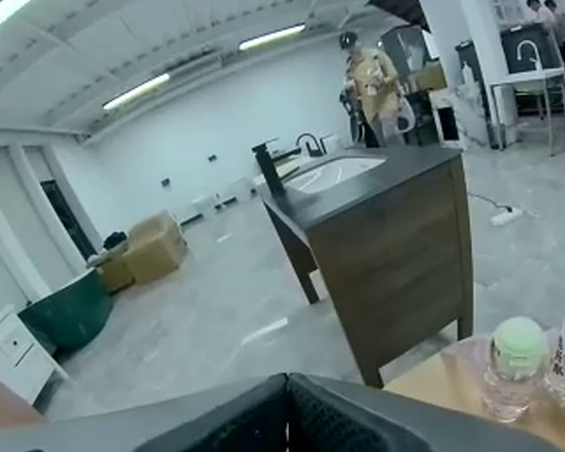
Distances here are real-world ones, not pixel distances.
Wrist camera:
Q1. Kindly provide the distance between the point at column 256, row 264 and the point at column 243, row 173.
A1. ~3.27m

Q2. Check which of the point at column 442, row 289 and the point at column 454, row 167 is farther from the camera.
A2. The point at column 442, row 289

Q3. Tell me the distance from the viewpoint to the point at column 53, row 208.
A3. ~3.47m

Q4. Would you say the point at column 152, row 229 lies more than 2m from where the camera is?
A4. Yes

Q5. What distance is the point at column 243, row 173 from the camera at?
A5. ~5.27m

Q6. How far into the scene is the point at column 256, row 264, counting from the camera?
A6. ~2.37m

Q7. Tell me the distance from the viewpoint to the point at column 53, row 264.
A7. ~2.98m

